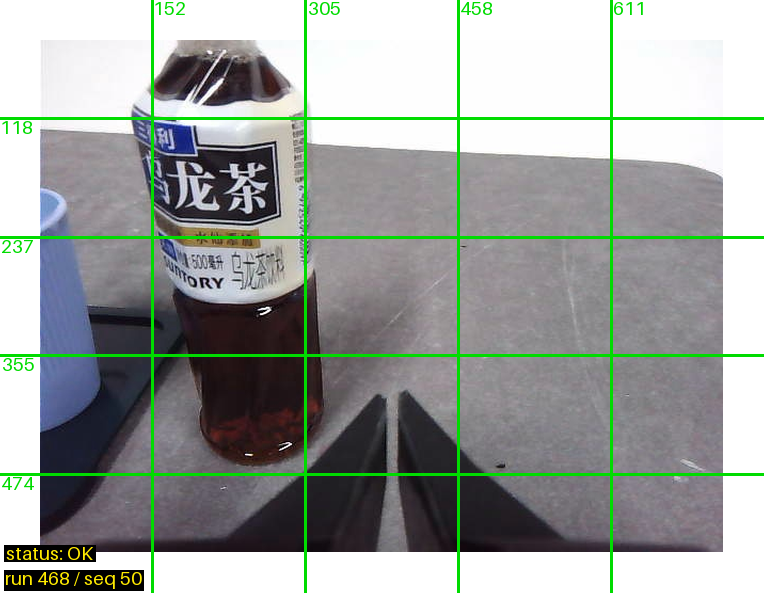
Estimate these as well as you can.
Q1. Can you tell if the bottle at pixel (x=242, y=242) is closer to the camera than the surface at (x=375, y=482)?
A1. Nope.

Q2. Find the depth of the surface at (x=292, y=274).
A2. Looks like 19.5 centimeters.

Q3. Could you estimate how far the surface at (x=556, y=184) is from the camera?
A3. It's roughly 60.0 centimeters from the lens.

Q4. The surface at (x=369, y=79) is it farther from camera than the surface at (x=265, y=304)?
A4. Yep.

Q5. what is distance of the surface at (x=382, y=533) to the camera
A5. It's 21.7 centimeters away.

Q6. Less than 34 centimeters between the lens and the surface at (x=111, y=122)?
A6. Nope.

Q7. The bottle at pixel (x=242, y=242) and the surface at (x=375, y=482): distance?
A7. Straight line: 10.9 centimeters.

